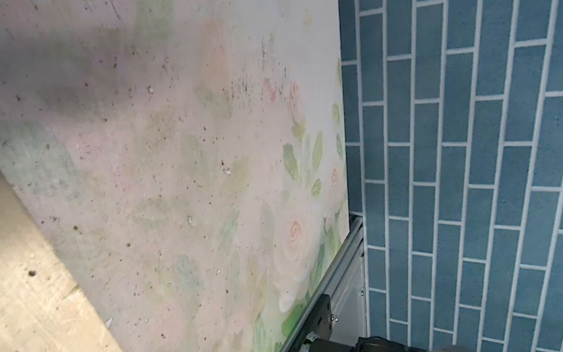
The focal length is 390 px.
distance to pixel (408, 233) minus distance to pixel (164, 119):
17.6 inches
distance pixel (191, 185) to pixel (347, 298):
18.0 inches
depth to pixel (95, 190):
8.3 inches
